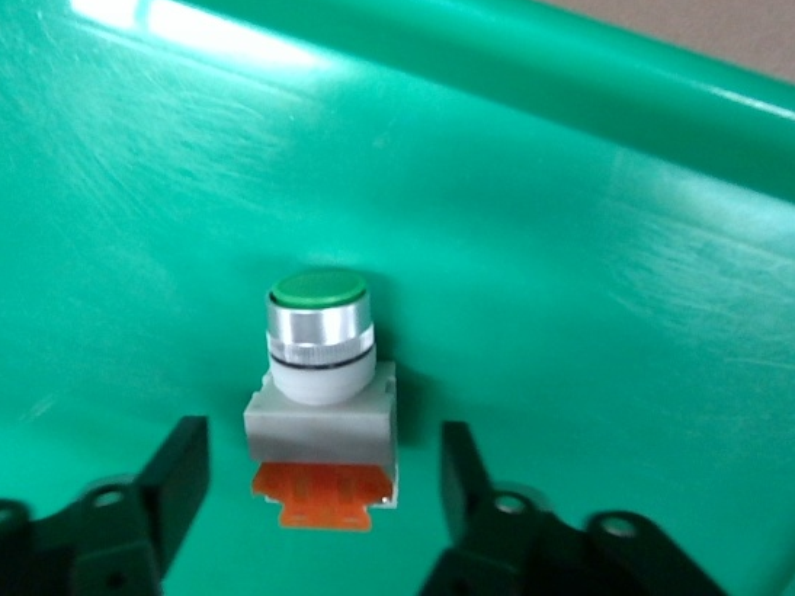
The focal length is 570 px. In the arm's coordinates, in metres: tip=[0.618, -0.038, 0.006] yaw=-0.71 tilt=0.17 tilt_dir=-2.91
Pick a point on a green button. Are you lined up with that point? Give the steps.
Green button: at (320, 290)
Spot straight below the gripper: (323, 466)
Offset right in the image ≈ 0.002 m
Offset up in the image ≈ 0.056 m
Image right, in the arm's axes = (cos(yaw), sin(yaw)) = (cos(-0.71), sin(-0.71)) = (0.758, -0.652)
Image up, in the arm's axes = (-sin(yaw), cos(yaw)) = (0.652, 0.758)
Move = offset right × image right + offset up × image up = 0.002 × (0.758, -0.652) + 0.056 × (0.652, 0.758) = (0.038, 0.041) m
New position = tip + move = (0.618, -0.038) + (0.038, 0.041) = (0.656, 0.003) m
Distance to move = √(0.038² + 0.041²) = 0.056 m
Lined up (within 0.02 m)? 0.056 ≥ 0.02, so no
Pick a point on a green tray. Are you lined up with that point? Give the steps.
Green tray: at (166, 105)
Spot straight below the gripper: (323, 466)
Offset right in the image ≈ -0.040 m
Offset up in the image ≈ 0.104 m
Image right, in the arm's axes = (cos(yaw), sin(yaw)) = (cos(-0.71), sin(-0.71)) = (0.758, -0.652)
Image up, in the arm's axes = (-sin(yaw), cos(yaw)) = (0.652, 0.758)
Move = offset right × image right + offset up × image up = -0.040 × (0.758, -0.652) + 0.104 × (0.652, 0.758) = (0.037, 0.105) m
New position = tip + move = (0.618, -0.038) + (0.037, 0.105) = (0.655, 0.067) m
Distance to move = √(0.037² + 0.105²) = 0.111 m
Lined up (within 0.02 m)? 0.111 ≥ 0.02, so no
